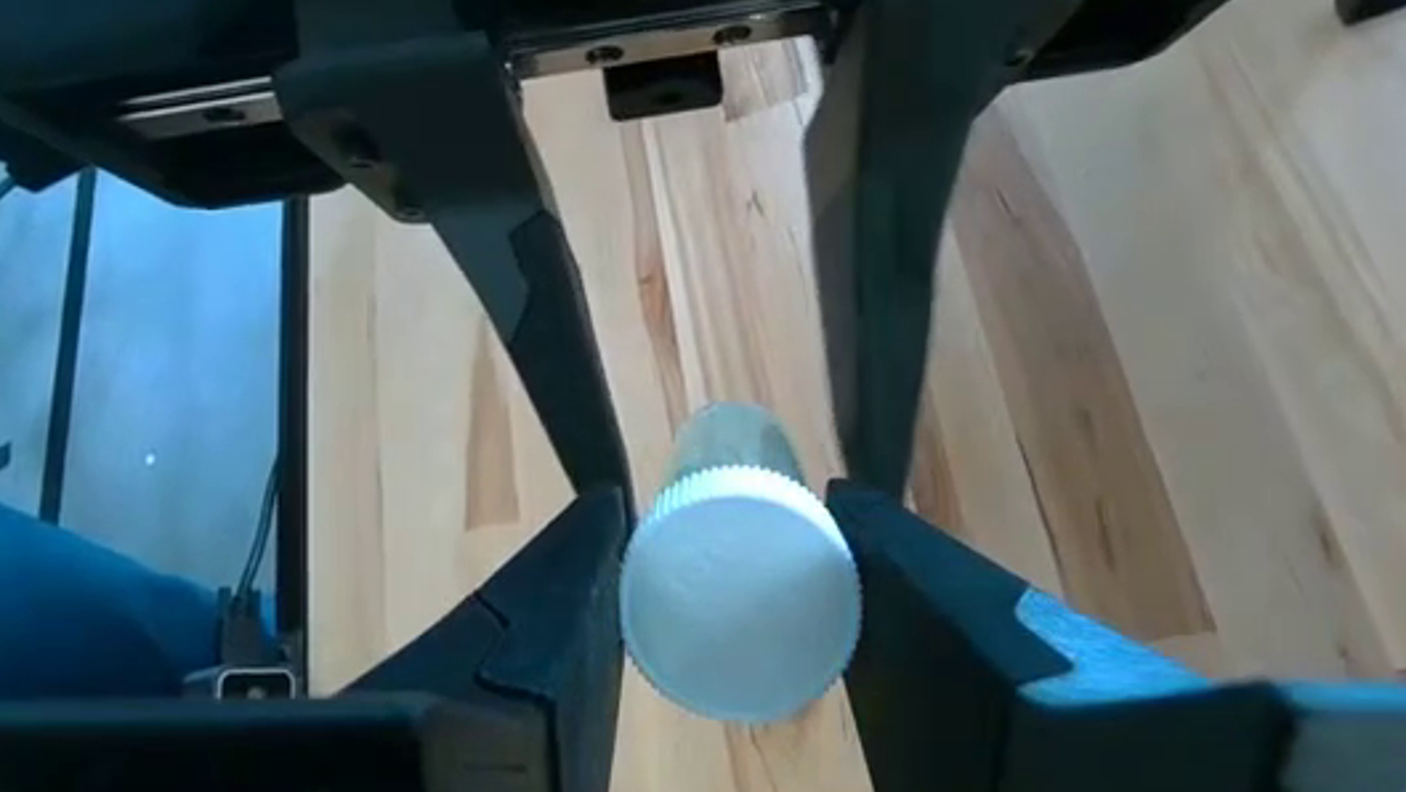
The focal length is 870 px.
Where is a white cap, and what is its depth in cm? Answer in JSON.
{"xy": [742, 594], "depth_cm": 9.1}
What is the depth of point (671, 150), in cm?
44.6
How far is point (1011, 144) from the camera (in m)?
0.373
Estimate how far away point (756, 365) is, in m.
0.392
